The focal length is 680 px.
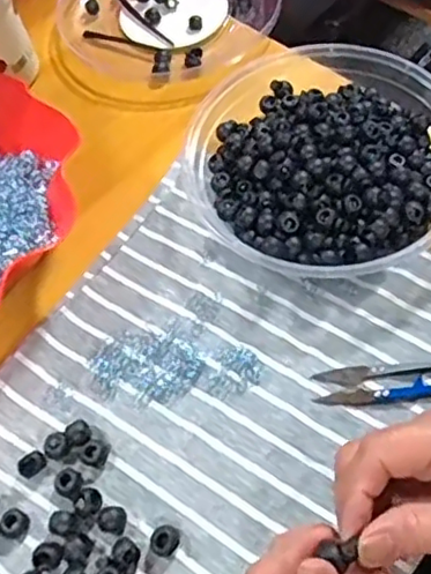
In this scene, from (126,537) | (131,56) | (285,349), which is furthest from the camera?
(131,56)

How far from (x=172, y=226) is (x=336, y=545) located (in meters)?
0.255

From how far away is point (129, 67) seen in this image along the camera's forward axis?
0.583 m

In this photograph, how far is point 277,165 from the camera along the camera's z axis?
46.7 centimetres

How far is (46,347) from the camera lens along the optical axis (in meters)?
0.466

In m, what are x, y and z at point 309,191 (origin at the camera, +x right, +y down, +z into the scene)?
(0.064, -0.066, 0.454)

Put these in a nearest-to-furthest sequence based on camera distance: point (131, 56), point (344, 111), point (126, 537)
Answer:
point (126, 537)
point (344, 111)
point (131, 56)

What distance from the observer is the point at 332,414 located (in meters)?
0.419

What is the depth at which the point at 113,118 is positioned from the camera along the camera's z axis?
0.569 meters

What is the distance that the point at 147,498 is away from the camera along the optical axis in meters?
0.413

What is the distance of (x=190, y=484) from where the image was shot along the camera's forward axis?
41.2 cm

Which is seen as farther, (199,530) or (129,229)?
(129,229)

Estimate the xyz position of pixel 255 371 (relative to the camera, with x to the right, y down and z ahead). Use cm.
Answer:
(2.7, 5.2, 43.6)

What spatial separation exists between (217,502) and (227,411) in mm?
52

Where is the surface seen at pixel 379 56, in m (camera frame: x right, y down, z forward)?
(0.128, -0.180, 0.503)

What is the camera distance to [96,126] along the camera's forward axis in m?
0.572

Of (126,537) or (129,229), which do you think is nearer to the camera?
(126,537)

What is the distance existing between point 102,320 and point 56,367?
4.1cm

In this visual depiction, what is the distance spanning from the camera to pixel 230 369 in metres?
0.439

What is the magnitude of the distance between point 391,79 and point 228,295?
21.3 centimetres

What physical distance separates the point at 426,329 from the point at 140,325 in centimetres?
18.8

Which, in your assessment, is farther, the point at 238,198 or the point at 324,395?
the point at 238,198

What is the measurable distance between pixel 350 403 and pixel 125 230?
0.204 metres
